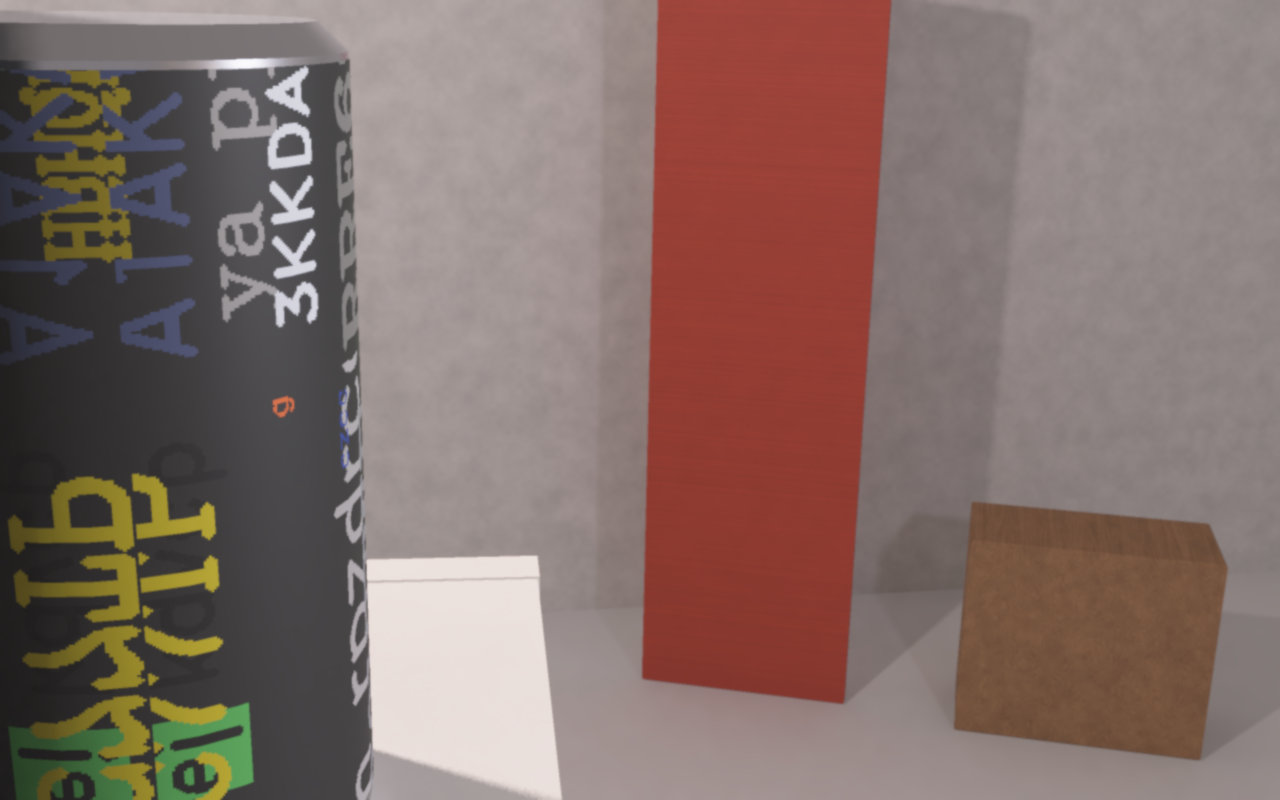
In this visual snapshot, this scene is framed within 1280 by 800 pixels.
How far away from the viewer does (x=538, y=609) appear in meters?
0.306

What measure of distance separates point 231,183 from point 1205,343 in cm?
364.3

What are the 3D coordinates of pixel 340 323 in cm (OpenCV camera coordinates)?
(-4.1, -1.1, 19.9)

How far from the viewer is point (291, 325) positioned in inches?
7.40

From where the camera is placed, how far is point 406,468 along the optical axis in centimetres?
325.1

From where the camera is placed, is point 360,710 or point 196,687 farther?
point 360,710

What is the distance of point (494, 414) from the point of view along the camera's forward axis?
3.253 m

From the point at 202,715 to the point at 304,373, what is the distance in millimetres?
47

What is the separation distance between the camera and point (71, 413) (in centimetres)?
17.5

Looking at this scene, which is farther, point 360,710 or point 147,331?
point 360,710

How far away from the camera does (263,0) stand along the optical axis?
2924 millimetres

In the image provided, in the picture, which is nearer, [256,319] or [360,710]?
[256,319]

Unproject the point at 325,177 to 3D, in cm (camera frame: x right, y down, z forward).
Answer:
(-4.1, -2.9, 19.1)

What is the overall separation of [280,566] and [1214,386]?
3.675m

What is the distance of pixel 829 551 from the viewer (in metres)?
2.915

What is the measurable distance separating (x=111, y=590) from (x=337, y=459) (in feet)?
0.115

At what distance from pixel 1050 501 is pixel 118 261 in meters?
3.575

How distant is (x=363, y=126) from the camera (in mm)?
3028

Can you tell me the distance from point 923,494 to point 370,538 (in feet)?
4.331

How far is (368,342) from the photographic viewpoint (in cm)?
315.6

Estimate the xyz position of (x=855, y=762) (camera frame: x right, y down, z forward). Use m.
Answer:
(0.414, 0.697, 2.778)
